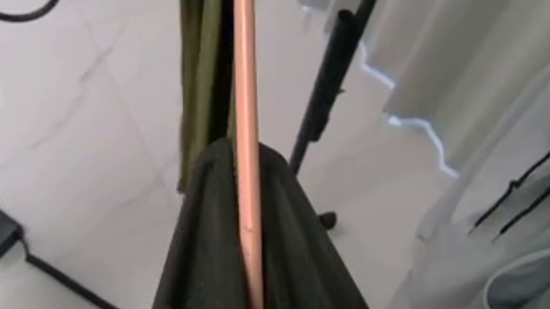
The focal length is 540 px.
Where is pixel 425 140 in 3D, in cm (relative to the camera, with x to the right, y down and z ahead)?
(45.1, -4.2, 171.1)

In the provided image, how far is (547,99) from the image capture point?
1.979ft

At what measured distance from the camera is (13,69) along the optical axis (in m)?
1.562

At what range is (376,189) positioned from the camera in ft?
5.142

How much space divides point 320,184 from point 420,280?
2.610ft

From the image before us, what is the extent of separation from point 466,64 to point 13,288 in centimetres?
130.3

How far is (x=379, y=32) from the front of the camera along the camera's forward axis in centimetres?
175.6

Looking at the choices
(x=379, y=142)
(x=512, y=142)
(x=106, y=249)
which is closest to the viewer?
(x=512, y=142)

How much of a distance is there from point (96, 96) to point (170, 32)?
378 mm

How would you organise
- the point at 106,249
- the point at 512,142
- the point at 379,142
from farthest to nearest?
the point at 379,142 > the point at 106,249 > the point at 512,142

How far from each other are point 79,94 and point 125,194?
15.21 inches

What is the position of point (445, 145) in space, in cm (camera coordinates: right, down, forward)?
(49.7, -2.6, 167.1)

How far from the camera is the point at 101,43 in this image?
170.1 centimetres

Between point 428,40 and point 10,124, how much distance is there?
3.900 ft

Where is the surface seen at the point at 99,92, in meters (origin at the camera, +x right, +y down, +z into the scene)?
(-0.539, -0.191, 1.581)

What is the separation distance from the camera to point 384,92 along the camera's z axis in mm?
1799

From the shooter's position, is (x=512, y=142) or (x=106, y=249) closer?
(x=512, y=142)

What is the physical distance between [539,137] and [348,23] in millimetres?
313

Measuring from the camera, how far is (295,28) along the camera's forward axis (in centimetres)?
190.4

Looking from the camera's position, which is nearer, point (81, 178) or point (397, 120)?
point (81, 178)

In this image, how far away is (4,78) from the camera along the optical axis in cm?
153.7

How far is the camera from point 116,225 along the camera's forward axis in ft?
4.388

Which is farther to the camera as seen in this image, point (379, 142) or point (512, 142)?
point (379, 142)
